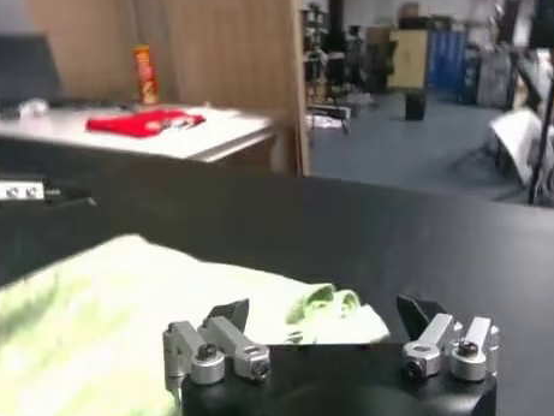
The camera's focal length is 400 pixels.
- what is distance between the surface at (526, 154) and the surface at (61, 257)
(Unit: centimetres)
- That's roughly 305.9 centimetres.
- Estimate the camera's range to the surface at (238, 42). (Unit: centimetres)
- About 152.2 centimetres from the camera.
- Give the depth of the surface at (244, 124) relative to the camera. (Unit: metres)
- Depth: 1.224 metres.
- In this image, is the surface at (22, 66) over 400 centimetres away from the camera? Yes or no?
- no
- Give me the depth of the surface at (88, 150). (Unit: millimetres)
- About 1060 millimetres from the camera.
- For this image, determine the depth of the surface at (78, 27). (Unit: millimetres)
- About 1769 millimetres from the camera.
